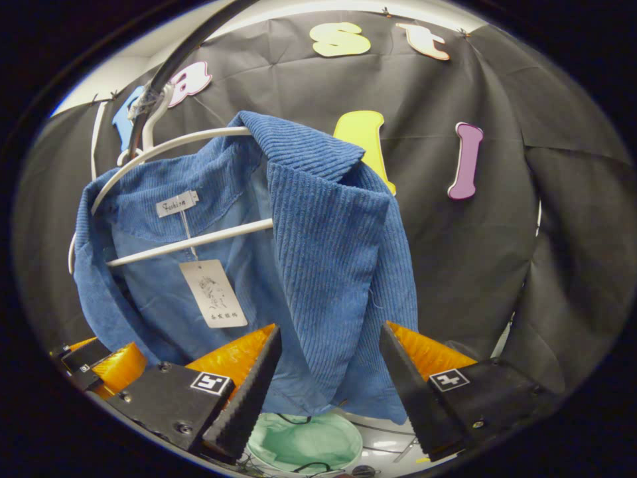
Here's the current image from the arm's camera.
In camera coordinates, point x=398, y=101 has a depth of 468 millimeters.
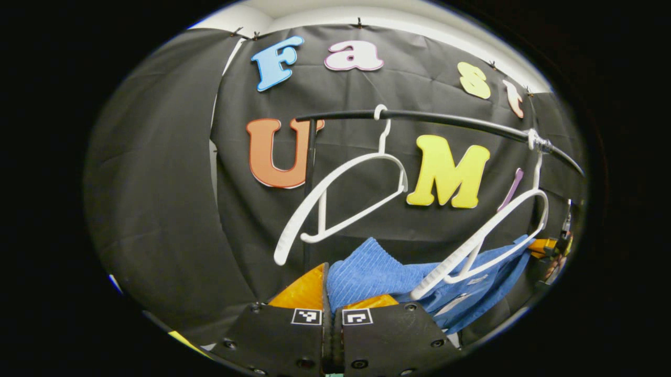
In camera coordinates, point x=353, y=311 has a depth of 63 millimeters.
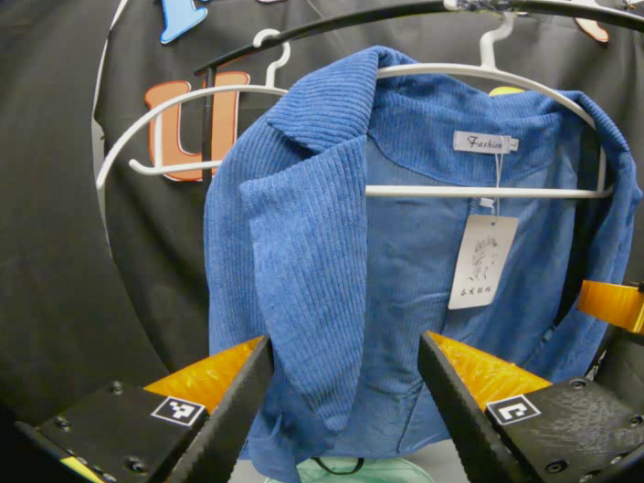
In camera coordinates, point x=282, y=107 has a depth of 143 millimeters.
